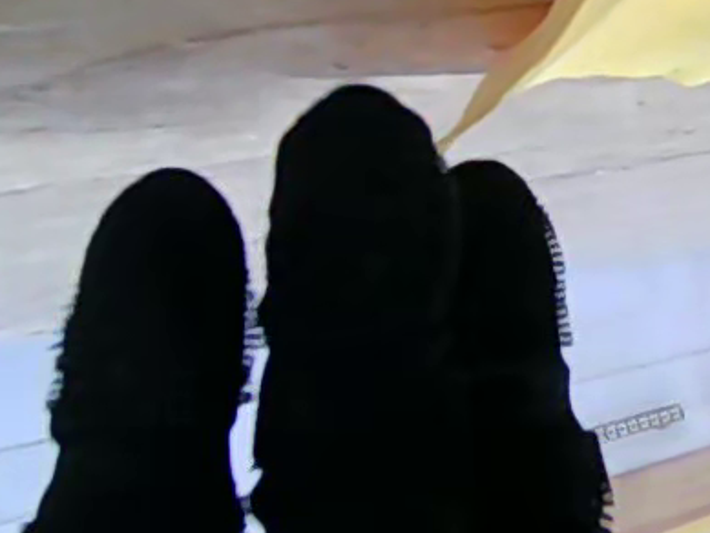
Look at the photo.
closest between the surface at column 648, row 490 and the surface at column 391, row 73: the surface at column 391, row 73
the surface at column 597, row 384 depth (from camera): 51 cm
depth reading for the surface at column 355, row 31: 15 cm
the surface at column 168, row 20 z-depth: 14 cm
closer to camera (the surface at column 557, row 192 vs the surface at column 628, row 336): the surface at column 557, row 192
estimated 3D distance, the surface at column 391, row 73 to the surface at column 355, row 31: 2 cm
the surface at column 557, row 192 distance from the surface at column 648, row 490: 25 cm
